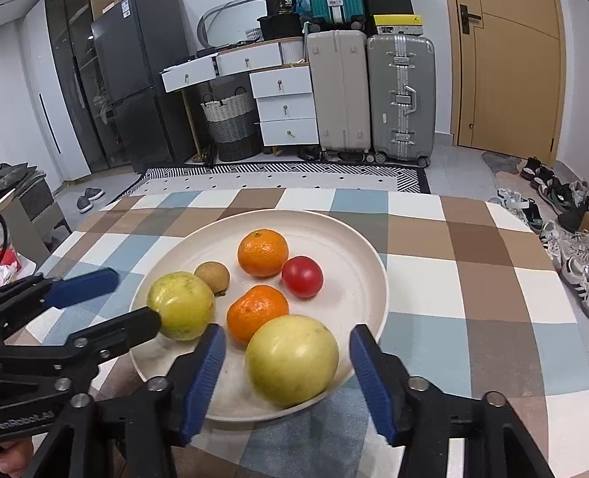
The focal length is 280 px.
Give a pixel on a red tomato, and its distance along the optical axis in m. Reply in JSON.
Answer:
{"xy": [302, 276], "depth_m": 0.195}

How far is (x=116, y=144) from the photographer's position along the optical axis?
80.19 inches

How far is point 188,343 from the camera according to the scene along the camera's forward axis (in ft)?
0.60

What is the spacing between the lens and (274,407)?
135 millimetres

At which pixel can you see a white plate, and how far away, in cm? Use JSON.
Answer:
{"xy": [360, 257], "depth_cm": 21.5}

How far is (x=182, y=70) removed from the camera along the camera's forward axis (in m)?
1.39

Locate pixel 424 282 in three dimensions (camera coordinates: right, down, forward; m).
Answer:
(0.107, 0.034, 0.209)

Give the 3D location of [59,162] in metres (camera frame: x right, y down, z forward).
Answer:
(-2.763, -0.999, 2.319)

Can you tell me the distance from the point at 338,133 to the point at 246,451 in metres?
1.55

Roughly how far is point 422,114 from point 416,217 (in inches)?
49.16

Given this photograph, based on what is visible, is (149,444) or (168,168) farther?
(168,168)

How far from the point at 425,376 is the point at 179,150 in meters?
2.11

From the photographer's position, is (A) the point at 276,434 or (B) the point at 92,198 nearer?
(A) the point at 276,434

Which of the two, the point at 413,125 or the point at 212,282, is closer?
the point at 212,282

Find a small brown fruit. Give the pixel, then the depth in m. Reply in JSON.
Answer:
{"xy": [212, 276], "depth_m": 0.208}

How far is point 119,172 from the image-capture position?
2.24 metres

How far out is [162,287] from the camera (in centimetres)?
17.2

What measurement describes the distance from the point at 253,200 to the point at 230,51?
1.45 meters

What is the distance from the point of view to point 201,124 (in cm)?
186.7

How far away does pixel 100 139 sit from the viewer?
2.02 metres
